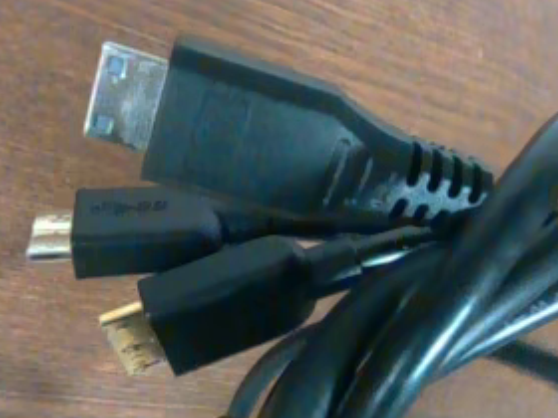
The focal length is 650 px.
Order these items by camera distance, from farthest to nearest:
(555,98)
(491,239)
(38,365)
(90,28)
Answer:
(555,98), (90,28), (38,365), (491,239)

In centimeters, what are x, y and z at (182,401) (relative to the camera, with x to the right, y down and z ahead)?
(-3.4, 6.9, 23.1)

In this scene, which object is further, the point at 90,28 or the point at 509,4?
the point at 509,4

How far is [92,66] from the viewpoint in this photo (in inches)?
9.39

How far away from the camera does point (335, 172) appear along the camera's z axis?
98mm

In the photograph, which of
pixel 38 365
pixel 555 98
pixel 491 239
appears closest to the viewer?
pixel 491 239

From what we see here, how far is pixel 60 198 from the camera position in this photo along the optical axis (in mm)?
228

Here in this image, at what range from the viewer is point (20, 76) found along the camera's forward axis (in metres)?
0.230

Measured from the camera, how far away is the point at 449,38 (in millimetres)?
295

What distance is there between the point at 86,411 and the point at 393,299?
0.553ft

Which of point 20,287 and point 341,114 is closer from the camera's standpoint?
point 341,114

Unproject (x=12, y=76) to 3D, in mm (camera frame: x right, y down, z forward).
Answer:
(-92, -46, 229)

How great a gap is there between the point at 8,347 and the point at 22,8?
118mm

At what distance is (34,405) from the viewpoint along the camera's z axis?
21.5 centimetres

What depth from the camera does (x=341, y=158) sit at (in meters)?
0.097

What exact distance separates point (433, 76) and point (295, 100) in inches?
8.23

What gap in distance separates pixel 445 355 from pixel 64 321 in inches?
6.81

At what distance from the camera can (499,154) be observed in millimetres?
296

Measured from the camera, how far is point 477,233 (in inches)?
3.20

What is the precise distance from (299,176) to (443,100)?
209 millimetres

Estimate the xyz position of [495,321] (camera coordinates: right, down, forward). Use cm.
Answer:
(2.7, 1.4, 8.1)
